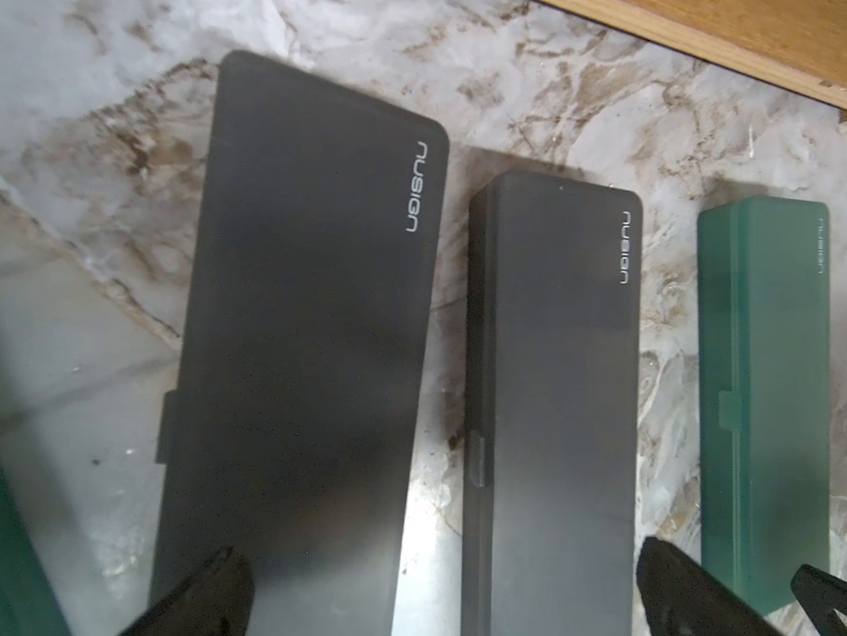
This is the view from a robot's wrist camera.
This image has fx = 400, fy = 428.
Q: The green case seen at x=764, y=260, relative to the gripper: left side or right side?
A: Right, no doubt.
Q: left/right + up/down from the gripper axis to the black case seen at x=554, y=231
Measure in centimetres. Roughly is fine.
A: It's 4cm right and 5cm up.
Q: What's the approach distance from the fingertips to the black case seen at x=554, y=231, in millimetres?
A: Estimated 86mm.
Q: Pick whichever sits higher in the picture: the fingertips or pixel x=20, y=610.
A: The fingertips are higher in the picture.
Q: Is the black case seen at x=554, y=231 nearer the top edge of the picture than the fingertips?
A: Yes.
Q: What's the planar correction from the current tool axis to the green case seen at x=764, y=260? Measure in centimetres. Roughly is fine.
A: Go 16cm right and 3cm up.
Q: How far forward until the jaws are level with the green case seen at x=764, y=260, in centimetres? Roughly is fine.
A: Approx. 13cm.
